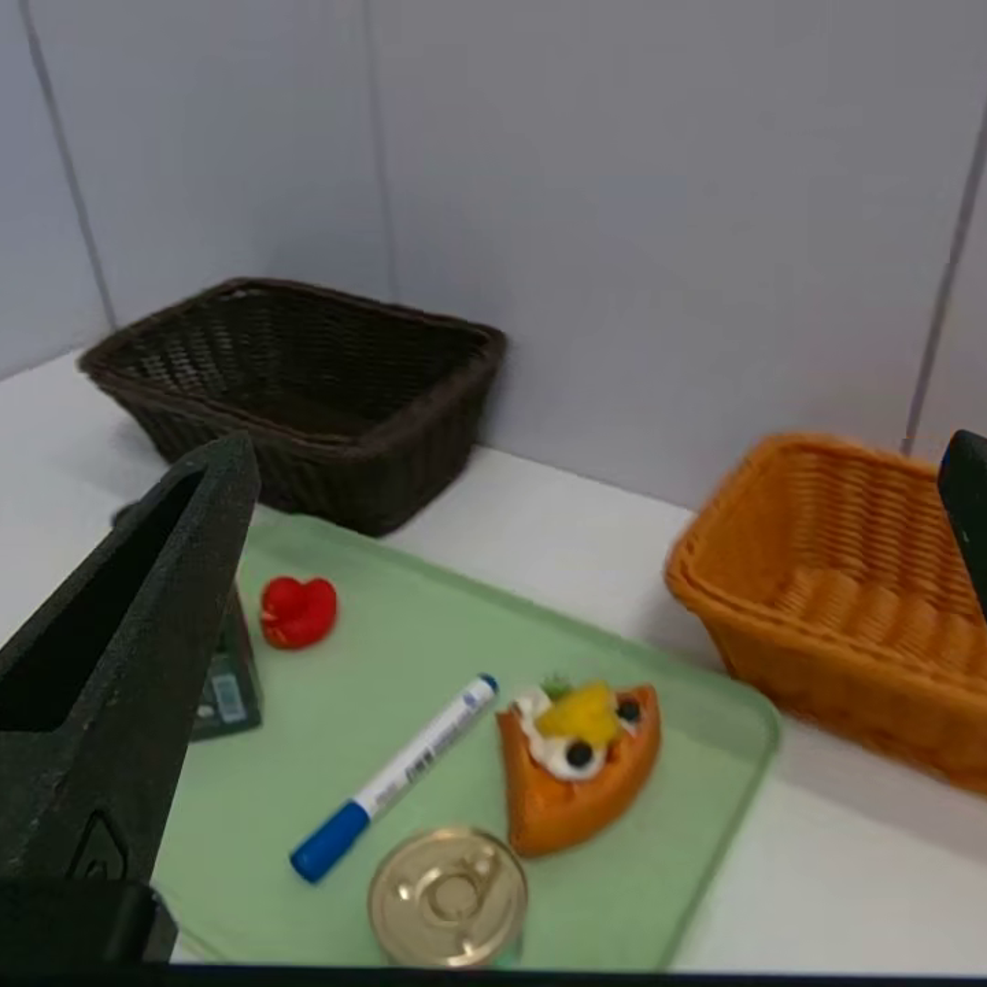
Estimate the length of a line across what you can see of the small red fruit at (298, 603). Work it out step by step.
True size ≈ 4.2 cm
Endpoints: (298, 579), (298, 650)
Size in pixels = 650 − 579 = 71 px
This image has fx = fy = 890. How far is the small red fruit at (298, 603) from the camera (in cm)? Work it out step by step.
Depth = focal length × true size ÷ size in pixels = 890 × 4.2 ÷ 71 = 52.6 cm
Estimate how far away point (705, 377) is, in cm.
60.3
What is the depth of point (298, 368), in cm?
78.6
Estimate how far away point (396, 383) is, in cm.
73.3
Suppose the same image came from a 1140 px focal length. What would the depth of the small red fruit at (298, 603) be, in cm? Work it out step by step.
Depth = focal length × true size ÷ size in pixels = 1140 × 4.2 ÷ 71 = 67.4 cm
